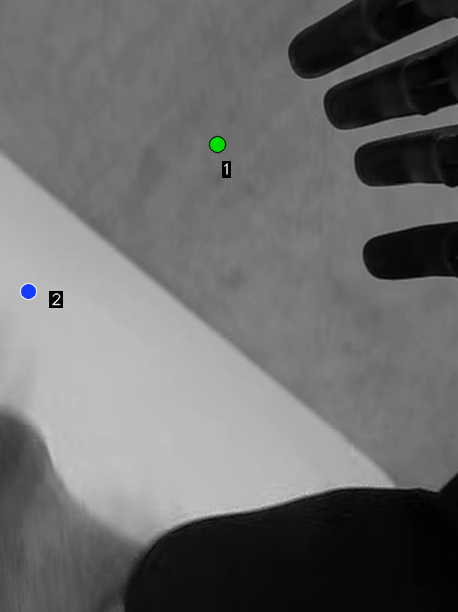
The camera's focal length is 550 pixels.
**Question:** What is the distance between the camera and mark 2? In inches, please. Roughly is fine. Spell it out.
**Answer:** sixteen inches

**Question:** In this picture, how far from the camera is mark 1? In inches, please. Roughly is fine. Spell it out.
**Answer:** twenty-five inches

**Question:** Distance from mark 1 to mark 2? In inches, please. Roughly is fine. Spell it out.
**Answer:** thirteen inches

